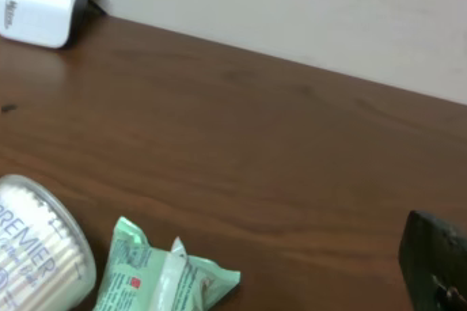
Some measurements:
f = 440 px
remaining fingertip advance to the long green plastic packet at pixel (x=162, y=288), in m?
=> 0.100 metres
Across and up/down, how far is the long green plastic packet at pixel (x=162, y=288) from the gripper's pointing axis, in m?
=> 0.005 metres left and 0.124 metres down
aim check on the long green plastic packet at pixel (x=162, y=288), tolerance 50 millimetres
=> no
